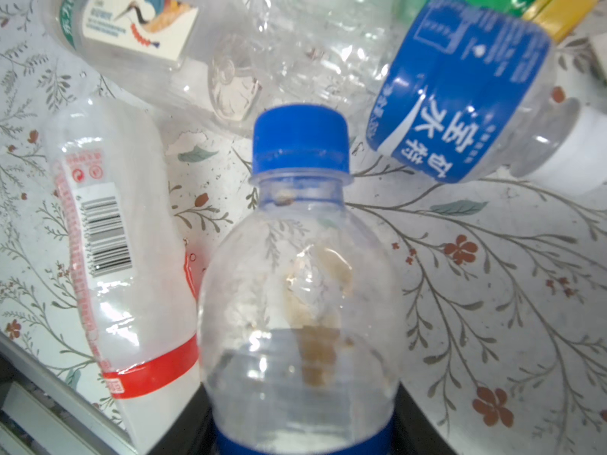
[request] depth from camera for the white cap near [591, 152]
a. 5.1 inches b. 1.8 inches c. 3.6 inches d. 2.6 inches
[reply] c.
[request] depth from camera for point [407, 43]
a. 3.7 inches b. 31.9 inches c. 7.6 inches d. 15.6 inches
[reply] a.
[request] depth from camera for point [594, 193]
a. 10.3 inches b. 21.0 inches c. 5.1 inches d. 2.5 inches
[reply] c.
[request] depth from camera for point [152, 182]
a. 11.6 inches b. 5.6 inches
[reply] b.
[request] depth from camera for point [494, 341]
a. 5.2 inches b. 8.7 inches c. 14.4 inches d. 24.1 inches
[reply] a.
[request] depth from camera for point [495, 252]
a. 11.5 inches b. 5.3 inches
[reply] b.
